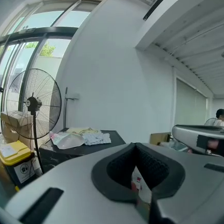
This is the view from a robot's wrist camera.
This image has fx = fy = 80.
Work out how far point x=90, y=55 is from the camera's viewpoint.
Looks like 104.4 cm.

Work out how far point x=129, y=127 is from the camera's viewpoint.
Looks like 127.9 cm.

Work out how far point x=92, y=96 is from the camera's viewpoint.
Looks like 111.5 cm.

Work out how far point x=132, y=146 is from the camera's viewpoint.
Looks like 9.8 cm.

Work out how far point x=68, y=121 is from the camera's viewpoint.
Looks like 107.2 cm.

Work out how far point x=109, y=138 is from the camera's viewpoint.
Looks like 70.7 cm.

